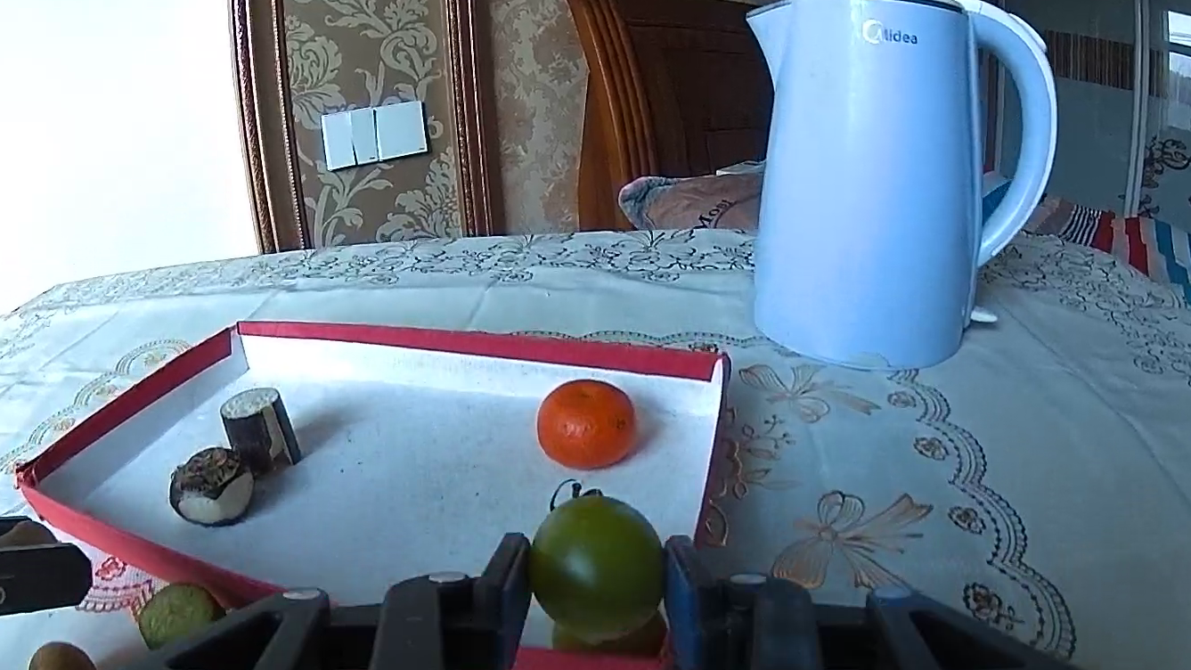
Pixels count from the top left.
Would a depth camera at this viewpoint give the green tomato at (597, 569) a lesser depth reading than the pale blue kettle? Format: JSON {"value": "yes"}
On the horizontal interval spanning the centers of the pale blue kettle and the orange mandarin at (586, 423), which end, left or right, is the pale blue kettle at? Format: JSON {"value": "right"}
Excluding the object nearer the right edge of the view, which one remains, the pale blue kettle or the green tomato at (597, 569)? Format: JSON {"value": "the green tomato"}
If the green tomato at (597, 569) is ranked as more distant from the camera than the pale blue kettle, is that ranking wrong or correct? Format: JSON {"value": "wrong"}
